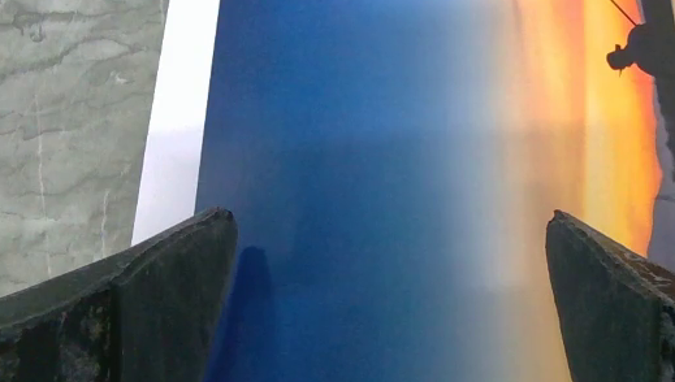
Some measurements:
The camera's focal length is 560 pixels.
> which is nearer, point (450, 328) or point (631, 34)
Point (450, 328) is closest.
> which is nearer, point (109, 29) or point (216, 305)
Point (216, 305) is closest.
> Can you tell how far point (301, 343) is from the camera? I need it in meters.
Close to 0.166 m.
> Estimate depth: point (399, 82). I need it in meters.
Looks like 0.187 m.
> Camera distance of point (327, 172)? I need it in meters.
Looks like 0.179 m.
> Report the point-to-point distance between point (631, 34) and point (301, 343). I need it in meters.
Somewhere around 0.157 m.
